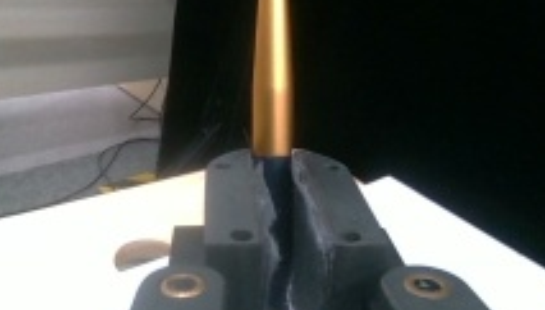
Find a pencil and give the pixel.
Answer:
(269, 49)

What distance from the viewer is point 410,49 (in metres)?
1.265

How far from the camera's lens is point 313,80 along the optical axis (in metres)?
1.463

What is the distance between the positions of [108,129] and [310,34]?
83.5 cm

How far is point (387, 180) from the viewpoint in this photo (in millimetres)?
508

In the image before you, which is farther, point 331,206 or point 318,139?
point 318,139

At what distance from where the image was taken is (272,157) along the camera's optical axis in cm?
9.1

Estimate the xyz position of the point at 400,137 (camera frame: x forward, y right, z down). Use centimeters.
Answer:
(131.6, 29.1, -4.1)

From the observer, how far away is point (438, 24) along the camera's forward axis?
3.964ft

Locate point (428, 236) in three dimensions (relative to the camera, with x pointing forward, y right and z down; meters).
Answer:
(0.436, 0.118, 0.063)

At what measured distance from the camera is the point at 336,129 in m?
1.436

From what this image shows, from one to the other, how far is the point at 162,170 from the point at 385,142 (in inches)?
22.55

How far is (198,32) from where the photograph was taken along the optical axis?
1296 mm

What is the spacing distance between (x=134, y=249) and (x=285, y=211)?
0.967ft

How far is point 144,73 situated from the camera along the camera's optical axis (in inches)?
69.42

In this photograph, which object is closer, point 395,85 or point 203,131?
point 395,85

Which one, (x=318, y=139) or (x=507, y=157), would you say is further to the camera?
(x=318, y=139)

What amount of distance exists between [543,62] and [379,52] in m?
0.356
